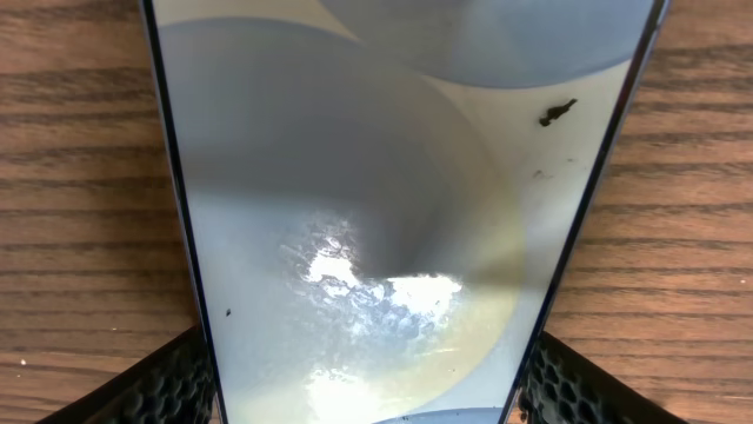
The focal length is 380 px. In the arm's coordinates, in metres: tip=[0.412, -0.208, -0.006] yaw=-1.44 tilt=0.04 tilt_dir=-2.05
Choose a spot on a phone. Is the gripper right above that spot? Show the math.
Phone: at (393, 127)
Spot straight below the gripper: (373, 347)
Error right in the image ~ 0.002 m
Error up in the image ~ 0.056 m
Image right, in the arm's axes = (cos(yaw), sin(yaw)) = (cos(-1.44), sin(-1.44)) = (0.130, -0.991)
Image up, in the arm's axes = (-sin(yaw), cos(yaw)) = (0.991, 0.130)
Move = error right * image right + error up * image up = 0.002 * (0.130, -0.991) + 0.056 * (0.991, 0.130) = (0.056, 0.005) m
Target = tip + move = (0.412, -0.208) + (0.056, 0.005) = (0.468, -0.203) m
Distance to move = sqrt(0.056**2 + 0.005**2) = 0.056 m
Lined up (within 0.02 m)? 0.056 >= 0.02, so no
